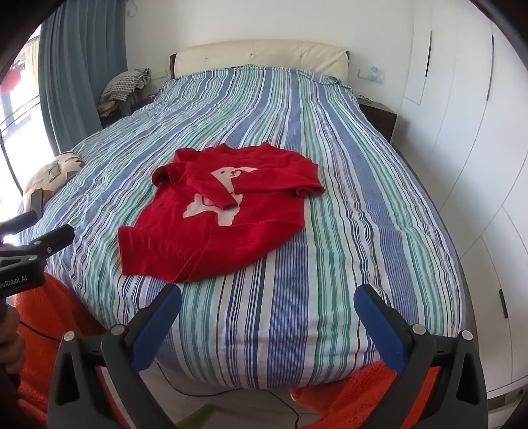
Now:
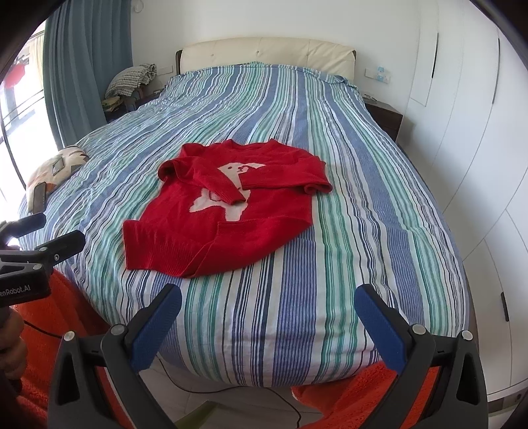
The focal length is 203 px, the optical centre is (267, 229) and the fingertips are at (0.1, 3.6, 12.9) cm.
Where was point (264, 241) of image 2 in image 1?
[256, 245]
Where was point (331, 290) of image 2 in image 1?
[323, 292]
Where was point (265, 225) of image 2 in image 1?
[257, 229]
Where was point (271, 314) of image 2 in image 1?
[264, 318]
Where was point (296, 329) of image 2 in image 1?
[288, 332]
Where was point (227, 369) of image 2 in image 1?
[223, 372]
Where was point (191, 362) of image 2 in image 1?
[187, 366]
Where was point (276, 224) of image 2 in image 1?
[267, 228]
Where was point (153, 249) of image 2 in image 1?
[148, 255]
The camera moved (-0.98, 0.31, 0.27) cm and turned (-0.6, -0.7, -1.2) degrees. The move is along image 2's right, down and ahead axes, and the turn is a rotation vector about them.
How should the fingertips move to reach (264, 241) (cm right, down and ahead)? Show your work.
Same point in image 1: (256, 245)
Lens distortion: small
With the camera's turn undone = (256, 245) rotated by (0.6, 0.7, 1.2) degrees = (258, 243)
Disparity in x = 258 - 264 = -6 px, too small to triangulate
Depth ≈ 32.9 cm
Right of the camera = (x - centre x) · depth / focal length = (264 - 267) · 32.9 / 203 = -0.5 cm
Down from the camera = (y - centre y) · depth / focal length = (241 - 229) · 32.9 / 203 = 1.9 cm
From the fingertips = (right, down, depth) - fingertips = (-0.5, 1.9, 32.9) - (0.1, 3.6, 12.9) = (-0.6, -1.7, 20.0) cm
Between the fingers? no
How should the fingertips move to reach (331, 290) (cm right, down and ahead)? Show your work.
Same point in image 1: (323, 292)
Lens distortion: small
With the camera's turn undone = (323, 292) rotated by (0.6, 0.7, 1.2) degrees = (324, 291)
Disparity in x = 324 - 331 = -7 px, too small to triangulate
Depth ≈ 28.6 cm
Right of the camera ≈ 9.7 cm
Down from the camera ≈ 9.2 cm
From the fingertips = (right, down, depth) - fingertips = (9.7, 9.2, 28.6) - (0.1, 3.6, 12.9) = (9.6, 5.6, 15.7) cm
Between the fingers? no
